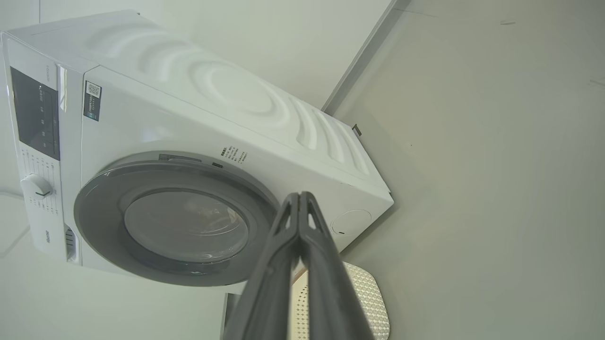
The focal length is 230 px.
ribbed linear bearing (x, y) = Ribbed linear bearing not visible.
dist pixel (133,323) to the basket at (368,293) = 49.5in.
